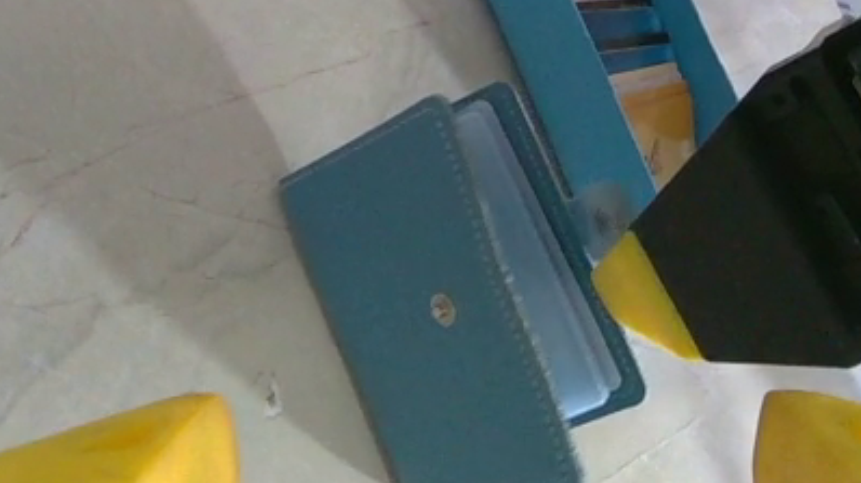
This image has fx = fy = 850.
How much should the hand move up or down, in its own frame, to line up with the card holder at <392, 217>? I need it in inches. 2.0 inches down
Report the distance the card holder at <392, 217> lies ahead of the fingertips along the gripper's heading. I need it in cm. 12.2 centimeters
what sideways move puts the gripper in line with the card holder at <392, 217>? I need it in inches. 1.0 inches to the left
